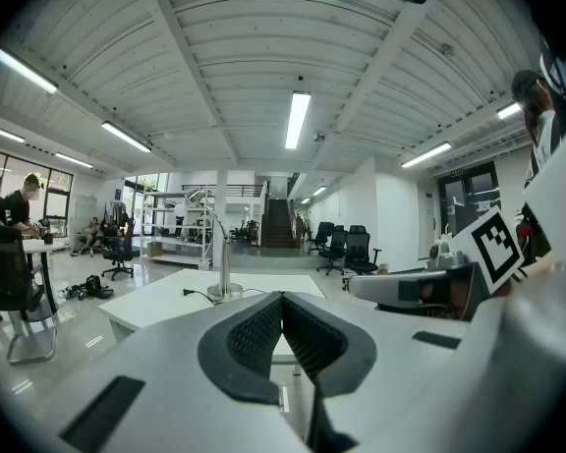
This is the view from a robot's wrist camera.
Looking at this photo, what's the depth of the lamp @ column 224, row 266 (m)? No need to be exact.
Roughly 0.5m from the viewpoint.
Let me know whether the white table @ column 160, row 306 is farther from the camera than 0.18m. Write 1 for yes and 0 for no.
1
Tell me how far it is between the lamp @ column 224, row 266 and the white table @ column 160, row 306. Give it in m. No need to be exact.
Somewhere around 0.3m.
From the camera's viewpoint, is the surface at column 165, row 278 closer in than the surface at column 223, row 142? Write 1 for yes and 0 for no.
1
